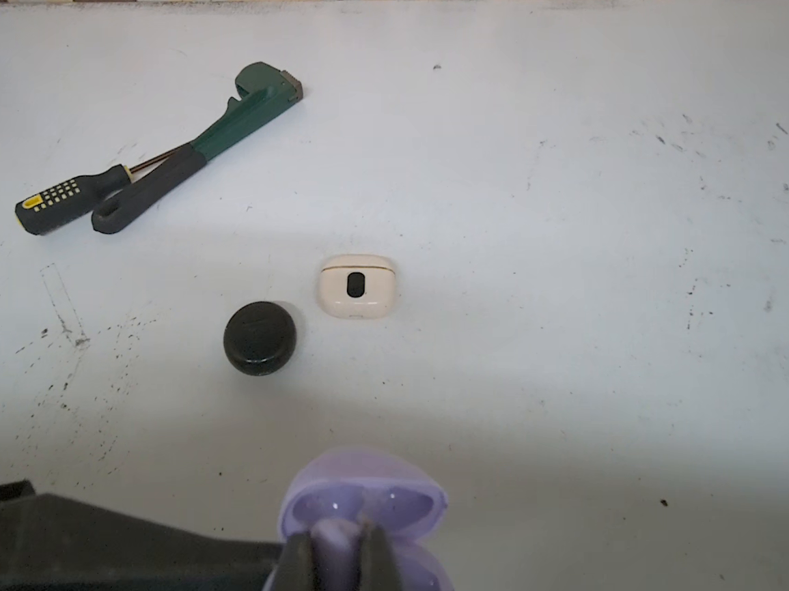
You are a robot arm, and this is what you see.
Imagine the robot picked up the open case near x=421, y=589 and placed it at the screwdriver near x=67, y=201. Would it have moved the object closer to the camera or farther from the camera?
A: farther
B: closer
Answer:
A
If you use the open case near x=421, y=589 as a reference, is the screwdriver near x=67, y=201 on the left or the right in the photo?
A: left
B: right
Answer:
A
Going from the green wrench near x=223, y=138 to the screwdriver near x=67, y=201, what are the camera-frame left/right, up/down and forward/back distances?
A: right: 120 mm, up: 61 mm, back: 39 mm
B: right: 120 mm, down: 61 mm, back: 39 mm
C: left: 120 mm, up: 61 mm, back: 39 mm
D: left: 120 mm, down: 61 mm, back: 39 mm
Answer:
D
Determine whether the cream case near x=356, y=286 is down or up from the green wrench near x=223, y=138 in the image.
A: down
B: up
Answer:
A
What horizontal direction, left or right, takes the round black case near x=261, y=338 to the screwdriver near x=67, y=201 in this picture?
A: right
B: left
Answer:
B
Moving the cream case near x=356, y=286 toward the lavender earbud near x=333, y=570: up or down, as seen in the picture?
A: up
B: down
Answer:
B
